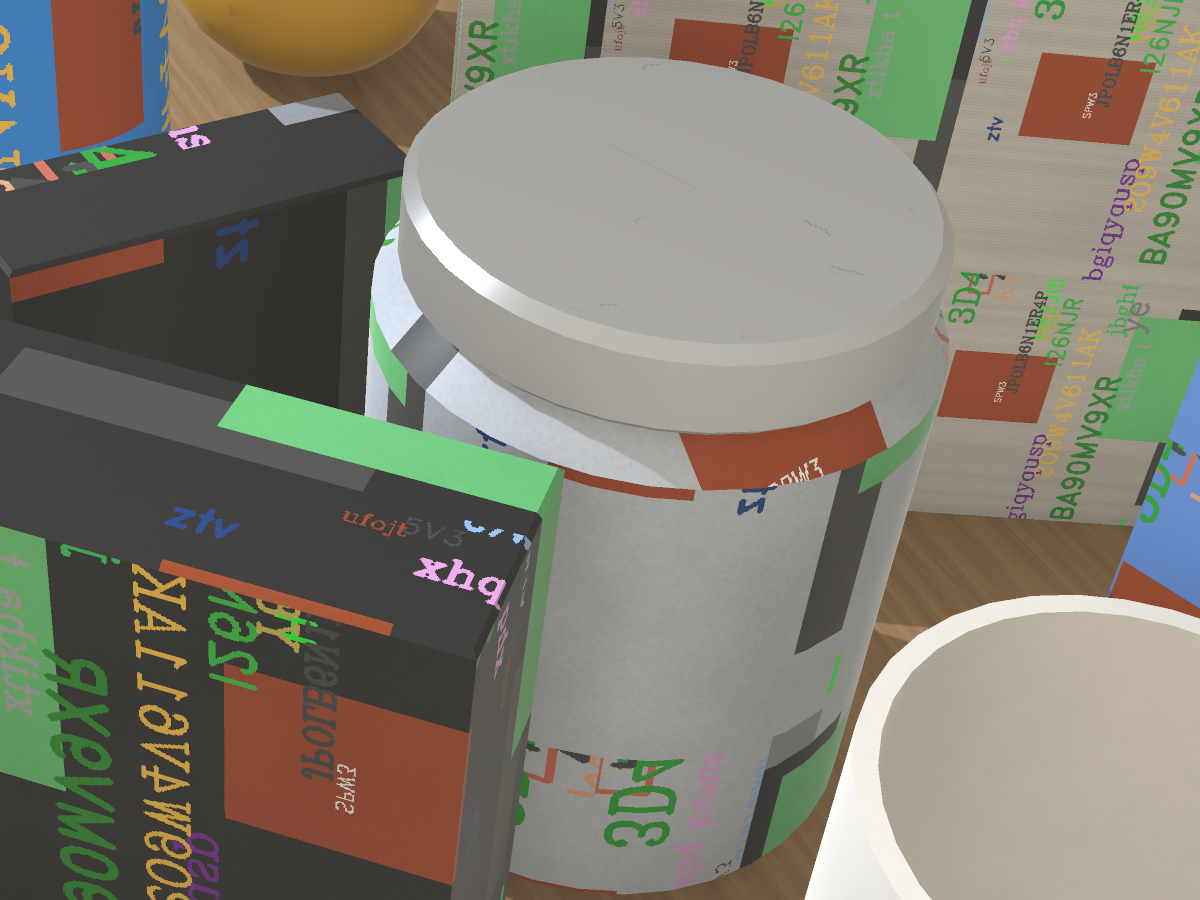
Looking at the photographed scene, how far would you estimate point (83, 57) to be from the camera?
1.197ft

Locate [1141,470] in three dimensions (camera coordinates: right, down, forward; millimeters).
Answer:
(110, 4, 397)

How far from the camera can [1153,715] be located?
0.25m

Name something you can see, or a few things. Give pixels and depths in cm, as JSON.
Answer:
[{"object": "jar", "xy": [685, 426], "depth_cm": 25.4}]

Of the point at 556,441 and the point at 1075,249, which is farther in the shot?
the point at 1075,249

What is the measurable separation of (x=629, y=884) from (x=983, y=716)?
81mm

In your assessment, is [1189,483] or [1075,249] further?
[1075,249]

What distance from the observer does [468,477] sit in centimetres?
25.0

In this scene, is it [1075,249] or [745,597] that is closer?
[745,597]

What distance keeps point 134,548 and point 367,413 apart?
6.7 cm

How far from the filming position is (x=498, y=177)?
0.27 m

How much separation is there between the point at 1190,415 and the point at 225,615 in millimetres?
122

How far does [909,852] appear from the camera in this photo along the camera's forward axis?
26.6 centimetres

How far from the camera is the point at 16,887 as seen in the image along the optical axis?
0.915ft

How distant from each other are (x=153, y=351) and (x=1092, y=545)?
0.20m

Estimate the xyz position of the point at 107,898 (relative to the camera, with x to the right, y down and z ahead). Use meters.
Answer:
(-0.069, 0.063, 0.274)

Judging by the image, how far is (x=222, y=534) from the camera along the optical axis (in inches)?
9.30

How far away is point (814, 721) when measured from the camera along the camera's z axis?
0.996ft
